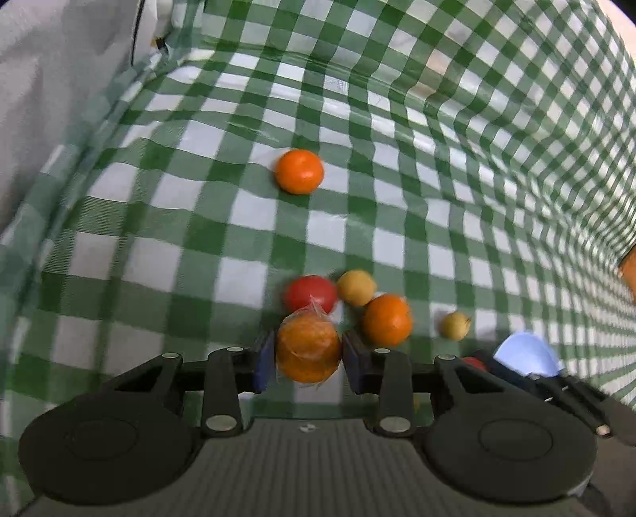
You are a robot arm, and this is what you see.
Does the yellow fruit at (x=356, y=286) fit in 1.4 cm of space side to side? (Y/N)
N
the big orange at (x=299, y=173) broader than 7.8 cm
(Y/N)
N
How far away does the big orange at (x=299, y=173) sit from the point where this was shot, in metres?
Around 0.226 m.
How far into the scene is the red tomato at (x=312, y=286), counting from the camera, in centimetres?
19.2 cm.
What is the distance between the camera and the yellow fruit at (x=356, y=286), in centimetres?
It's 21.0 cm away.
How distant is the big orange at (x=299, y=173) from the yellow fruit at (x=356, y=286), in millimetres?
My estimate is 98 mm.
